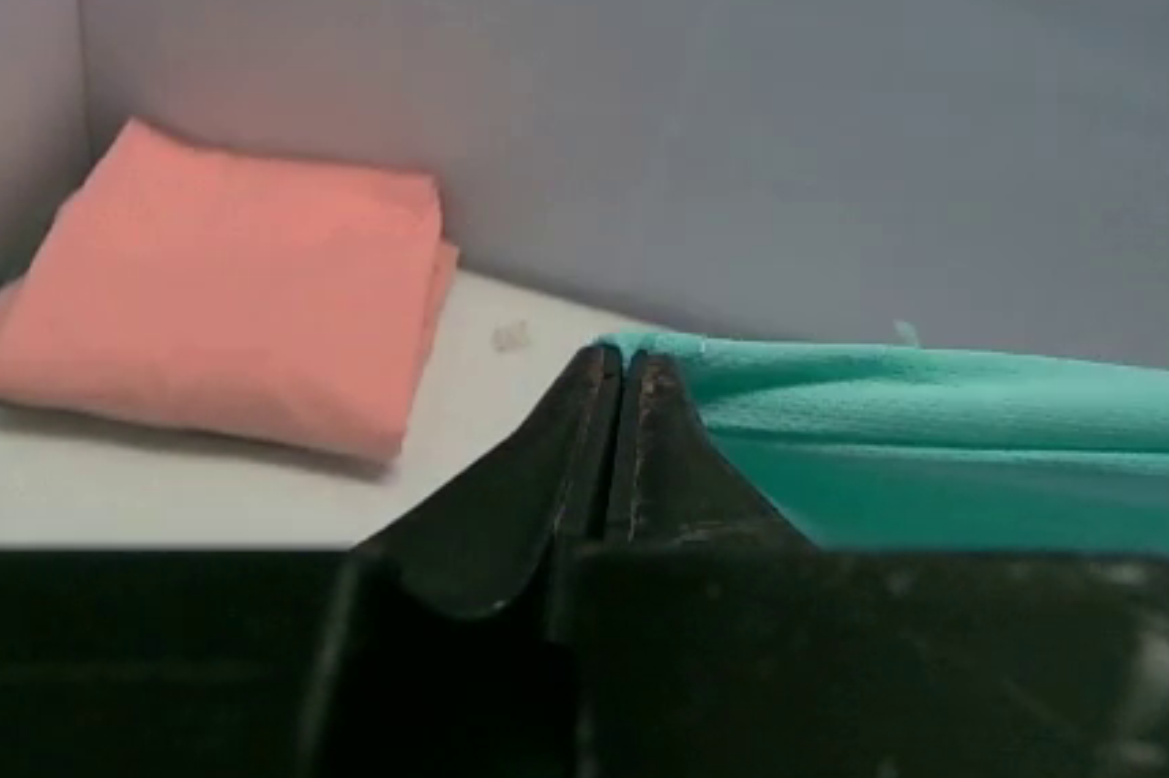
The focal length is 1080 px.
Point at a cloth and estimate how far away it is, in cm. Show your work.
Pixel: (208, 287)
Opposite edges: (36, 255), (433, 328)
Size in pixels = √((433 - 36)² + (328 - 255)²) = 404 px
Real size ≈ 22.8 cm
Depth = focal length × real size / size in pixels = 1080 × 22.8 / 404 = 61.0 cm
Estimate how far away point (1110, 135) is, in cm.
67.0
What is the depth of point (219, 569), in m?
0.035
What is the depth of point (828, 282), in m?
0.760
